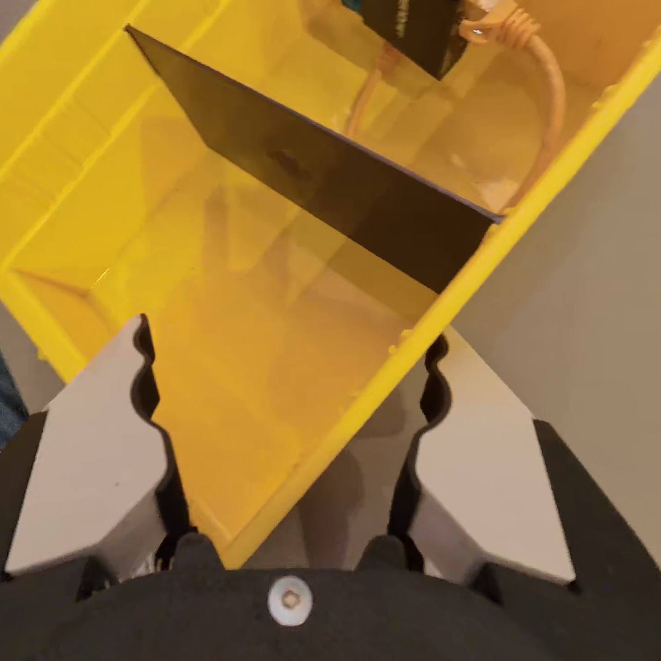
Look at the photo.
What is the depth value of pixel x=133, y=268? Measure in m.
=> about 0.212 m
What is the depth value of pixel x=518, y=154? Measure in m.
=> about 0.194 m
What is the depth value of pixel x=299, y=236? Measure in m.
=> about 0.200 m
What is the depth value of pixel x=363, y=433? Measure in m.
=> about 0.178 m
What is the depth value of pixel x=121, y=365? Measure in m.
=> about 0.093 m
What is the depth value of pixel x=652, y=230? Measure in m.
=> about 0.183 m
